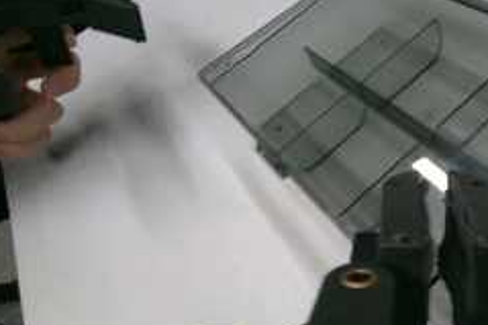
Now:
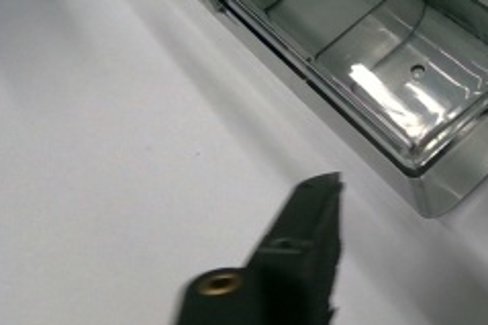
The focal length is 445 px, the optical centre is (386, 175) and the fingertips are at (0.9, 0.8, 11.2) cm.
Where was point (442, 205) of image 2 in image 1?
[442, 316]
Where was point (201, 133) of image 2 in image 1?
[272, 259]
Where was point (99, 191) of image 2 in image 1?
[199, 305]
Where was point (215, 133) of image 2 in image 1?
[283, 259]
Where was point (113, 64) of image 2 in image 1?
[211, 205]
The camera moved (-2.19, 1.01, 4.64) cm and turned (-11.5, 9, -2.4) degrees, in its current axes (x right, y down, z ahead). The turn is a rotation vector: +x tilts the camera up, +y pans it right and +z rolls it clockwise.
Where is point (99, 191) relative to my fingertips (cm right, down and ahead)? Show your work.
Match in image 1: (199, 305)
Lens distortion: small, but the parallax is too slight for a reliable depth
Estimated depth ≈ 17.0 cm
Right of the camera = (x - centre x) * depth / focal length = (99 - 386) * 17.0 / 445 = -11.0 cm
Down from the camera = (y - centre y) * depth / focal length = (191 - 175) * 17.0 / 445 = 0.6 cm
From the fingertips = (right, down, depth) - fingertips = (-11.0, 0.6, 17.0) - (0.9, 0.8, 11.2) = (-11.9, -0.2, 5.8) cm
If I closed now, would that point be between the fingertips? no
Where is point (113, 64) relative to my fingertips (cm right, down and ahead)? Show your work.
Match in image 1: (211, 205)
Lens distortion: small
Without the rotation = (211, 205) rotated by (11.5, -9, 2.4) degrees = (123, 104)
Parallax in y = 104 - 64 = 40 px
Pixels from centre = 104 - 175 = -71 px
Depth = (focal length * move down - pixels from centre * move ahead) / parallax = (445 * 1.01 - (-71) * 4.64) / 40 = (449.45 - (-329.44)) / 40 = 778.89 / 40 = 19.5 cm
Right of the camera = (x - centre x) * depth / focal length = (113 - 386) * 19.5 / 445 = -12.0 cm
Down from the camera = (y - centre y) * depth / focal length = (64 - 175) * 19.5 / 445 = -4.9 cm
From the fingertips = (right, down, depth) - fingertips = (-12.0, -4.9, 19.5) - (0.9, 0.8, 11.2) = (-12.9, -5.7, 8.3) cm
If I closed now, would that point be between the fingertips? no
